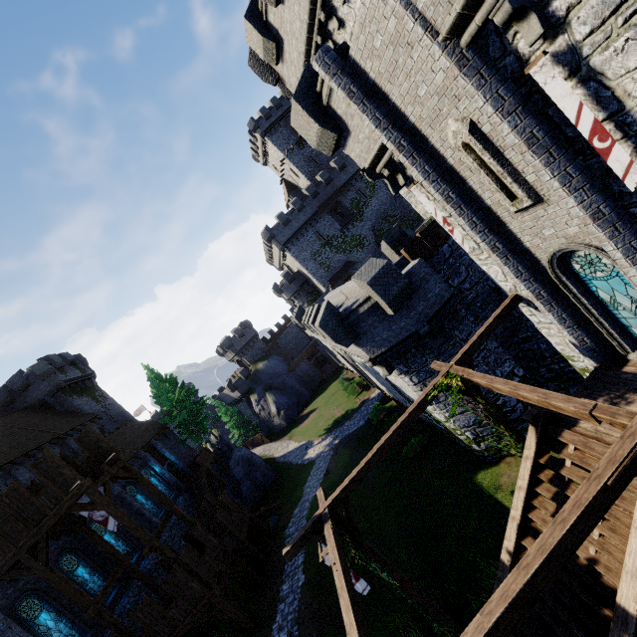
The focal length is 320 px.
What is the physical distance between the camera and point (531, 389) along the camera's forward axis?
7137 millimetres

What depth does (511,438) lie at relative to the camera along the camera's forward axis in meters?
10.8

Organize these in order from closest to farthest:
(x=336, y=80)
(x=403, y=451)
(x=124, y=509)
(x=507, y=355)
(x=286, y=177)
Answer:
(x=336, y=80), (x=507, y=355), (x=403, y=451), (x=124, y=509), (x=286, y=177)

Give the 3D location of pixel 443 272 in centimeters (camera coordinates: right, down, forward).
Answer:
(586, -217, 1493)

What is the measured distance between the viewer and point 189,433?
3691cm

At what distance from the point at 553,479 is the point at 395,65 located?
37.4ft

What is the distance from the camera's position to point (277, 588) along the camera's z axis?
1734 centimetres

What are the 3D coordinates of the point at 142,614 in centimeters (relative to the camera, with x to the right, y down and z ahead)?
(-822, 1386, 1491)

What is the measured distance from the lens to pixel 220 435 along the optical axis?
4175 centimetres

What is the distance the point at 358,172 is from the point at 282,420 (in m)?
40.8

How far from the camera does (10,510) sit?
46.6 ft

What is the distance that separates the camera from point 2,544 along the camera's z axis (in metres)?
14.2

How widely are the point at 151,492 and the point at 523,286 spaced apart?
67.1 feet

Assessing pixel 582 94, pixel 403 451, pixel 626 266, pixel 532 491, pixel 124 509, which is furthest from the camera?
pixel 124 509

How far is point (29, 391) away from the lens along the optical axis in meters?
33.8

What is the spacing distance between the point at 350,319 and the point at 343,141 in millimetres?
7295

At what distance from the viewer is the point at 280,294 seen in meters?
53.5

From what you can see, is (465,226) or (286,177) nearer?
(465,226)

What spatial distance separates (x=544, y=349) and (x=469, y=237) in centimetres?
793

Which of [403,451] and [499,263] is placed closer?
[499,263]

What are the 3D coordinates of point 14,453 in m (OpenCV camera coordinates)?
(-23.48, 10.41, 24.59)

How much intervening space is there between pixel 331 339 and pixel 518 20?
11.8 metres

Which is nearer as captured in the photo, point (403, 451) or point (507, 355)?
point (507, 355)
